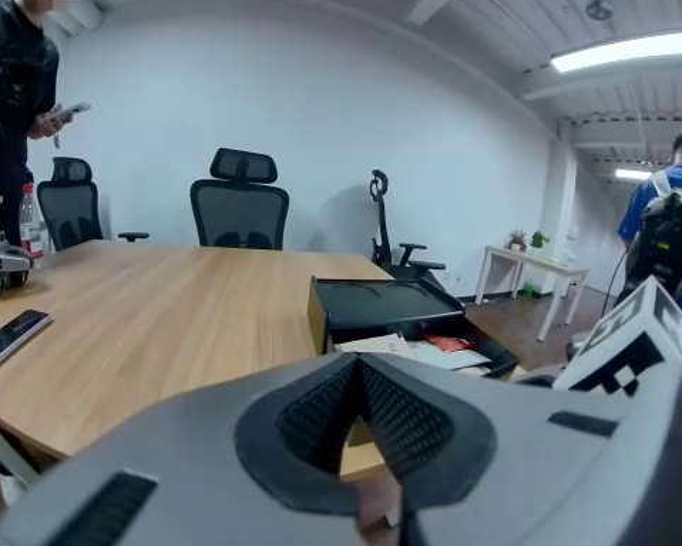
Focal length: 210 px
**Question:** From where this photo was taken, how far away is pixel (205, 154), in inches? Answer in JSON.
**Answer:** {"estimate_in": 49.2}

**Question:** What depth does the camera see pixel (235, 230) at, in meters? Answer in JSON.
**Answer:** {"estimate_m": 1.032}

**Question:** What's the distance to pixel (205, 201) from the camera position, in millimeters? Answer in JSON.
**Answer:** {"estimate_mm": 924}

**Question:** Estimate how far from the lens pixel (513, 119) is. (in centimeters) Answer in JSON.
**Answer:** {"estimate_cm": 171.3}

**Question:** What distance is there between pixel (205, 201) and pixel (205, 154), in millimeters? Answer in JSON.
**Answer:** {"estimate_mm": 654}

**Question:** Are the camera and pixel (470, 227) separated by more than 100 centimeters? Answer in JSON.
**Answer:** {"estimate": true}

